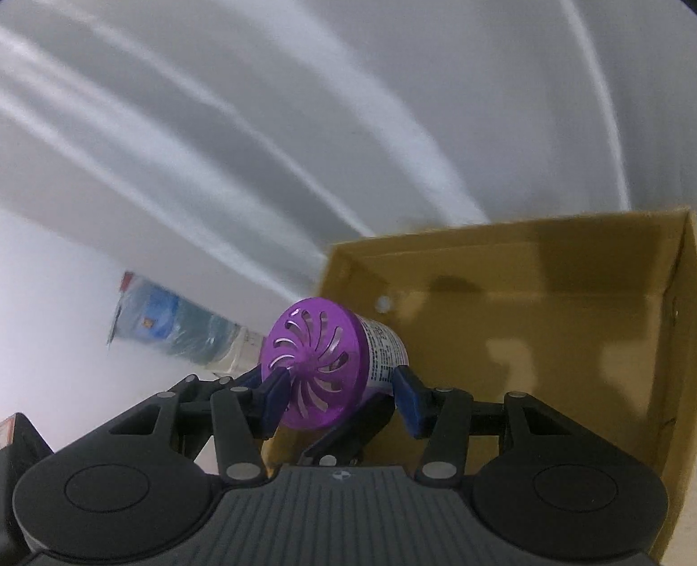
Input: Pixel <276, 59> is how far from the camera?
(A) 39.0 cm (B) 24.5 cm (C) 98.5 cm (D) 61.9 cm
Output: B
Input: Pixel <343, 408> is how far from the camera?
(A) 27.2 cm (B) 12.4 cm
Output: B
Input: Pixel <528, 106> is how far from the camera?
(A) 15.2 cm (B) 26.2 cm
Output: B
